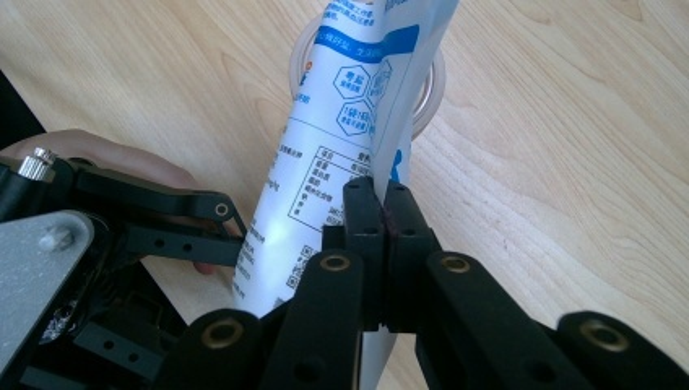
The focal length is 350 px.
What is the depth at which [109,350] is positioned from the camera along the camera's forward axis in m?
0.133

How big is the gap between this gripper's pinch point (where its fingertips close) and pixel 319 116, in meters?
0.045

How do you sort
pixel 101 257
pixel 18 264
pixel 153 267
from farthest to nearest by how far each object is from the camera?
pixel 153 267
pixel 101 257
pixel 18 264

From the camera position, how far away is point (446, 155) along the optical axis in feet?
0.875

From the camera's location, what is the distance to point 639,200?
0.876ft

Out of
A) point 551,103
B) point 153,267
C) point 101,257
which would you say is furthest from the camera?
point 551,103

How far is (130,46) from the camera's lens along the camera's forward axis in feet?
0.888

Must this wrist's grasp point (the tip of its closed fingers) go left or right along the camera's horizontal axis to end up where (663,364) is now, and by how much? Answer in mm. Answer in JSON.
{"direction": "right", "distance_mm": 38}

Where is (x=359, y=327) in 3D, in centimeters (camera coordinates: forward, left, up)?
(6.0, -0.3, -2.3)

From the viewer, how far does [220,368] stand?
0.164 ft

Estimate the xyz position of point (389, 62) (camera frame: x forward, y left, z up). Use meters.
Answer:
(0.113, -0.015, 0.042)

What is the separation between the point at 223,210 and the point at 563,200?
0.247 metres

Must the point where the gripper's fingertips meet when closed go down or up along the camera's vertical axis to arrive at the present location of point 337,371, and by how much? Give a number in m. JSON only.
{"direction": "down", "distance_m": 0.017}

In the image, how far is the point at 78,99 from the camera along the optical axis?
265 mm

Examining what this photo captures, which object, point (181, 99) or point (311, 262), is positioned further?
point (181, 99)

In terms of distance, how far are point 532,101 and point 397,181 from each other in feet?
0.679

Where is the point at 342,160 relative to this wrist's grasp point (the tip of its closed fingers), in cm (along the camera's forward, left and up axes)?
(1.9, 1.0, 1.9)

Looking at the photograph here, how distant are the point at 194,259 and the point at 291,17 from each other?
8.50 inches

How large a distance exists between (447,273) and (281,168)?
0.082 meters

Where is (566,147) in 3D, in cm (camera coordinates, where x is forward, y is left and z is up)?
(27.0, -17.1, 3.7)

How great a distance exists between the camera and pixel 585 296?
257 mm

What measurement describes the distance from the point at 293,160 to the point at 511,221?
0.196 m

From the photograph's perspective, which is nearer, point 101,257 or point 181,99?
point 101,257

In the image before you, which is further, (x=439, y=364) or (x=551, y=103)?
(x=551, y=103)

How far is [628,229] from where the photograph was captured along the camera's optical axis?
0.867 feet

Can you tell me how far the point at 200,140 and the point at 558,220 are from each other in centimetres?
27.4

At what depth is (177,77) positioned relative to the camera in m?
0.269
